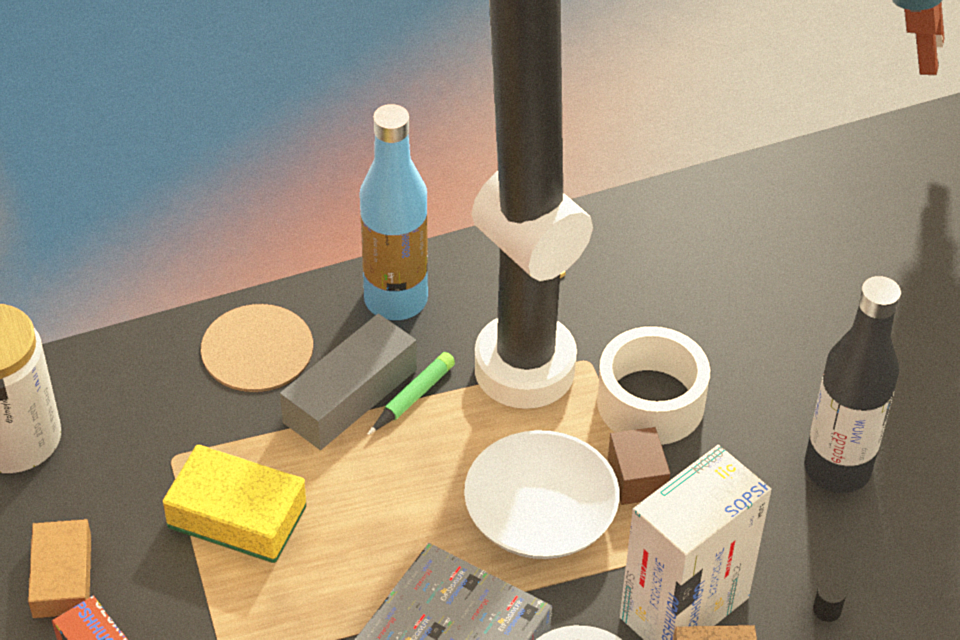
- How far apart, point to point, are the surface at (558, 160) and the box at (59, 567)?
- I'd say 1.7 ft.
- The bottle at (855, 394) further away than the surface at (56, 13)?
- No
- how far the sponge at (235, 503) from the surface at (122, 565)
- It's about 0.4 ft.
- What's the camera's distance to the surface at (951, 615)?
- It's roughly 5.5 ft from the lens.
- Estimate the true distance between the surface at (371, 622) and the bottle at (855, 394).
- They're about 1.4 ft apart.
- Guess how far the box at (59, 567) is from the lens.
- It's roughly 5.4 ft from the lens.
